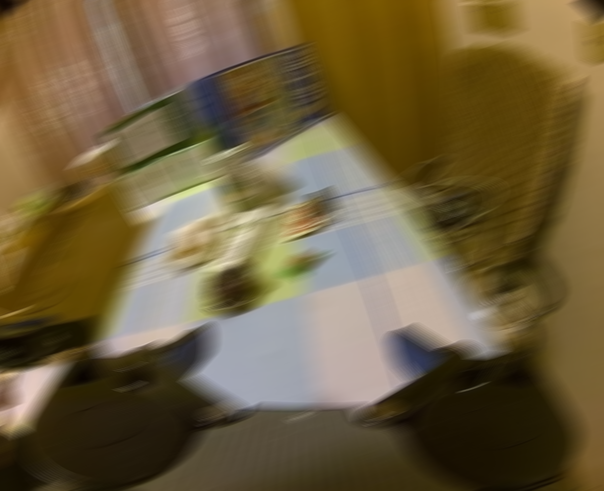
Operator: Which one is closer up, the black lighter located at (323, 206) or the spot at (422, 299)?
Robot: The spot at (422, 299).
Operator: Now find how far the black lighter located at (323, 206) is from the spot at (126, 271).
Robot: Looks like 37.3 cm.
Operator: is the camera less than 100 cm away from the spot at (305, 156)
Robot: yep
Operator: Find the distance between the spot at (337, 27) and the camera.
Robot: It's 58.1 cm away.
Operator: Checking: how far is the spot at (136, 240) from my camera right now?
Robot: Roughly 52.1 cm.
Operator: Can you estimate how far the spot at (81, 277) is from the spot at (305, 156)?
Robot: ~48.7 cm
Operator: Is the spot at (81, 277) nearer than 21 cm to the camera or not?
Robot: nope
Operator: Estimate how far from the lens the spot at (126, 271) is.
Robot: Maybe 45.5 cm.
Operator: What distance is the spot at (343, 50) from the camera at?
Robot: It's roughly 63.0 cm from the lens.
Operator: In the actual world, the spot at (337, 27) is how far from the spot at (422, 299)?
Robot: Straight line: 75.1 cm.
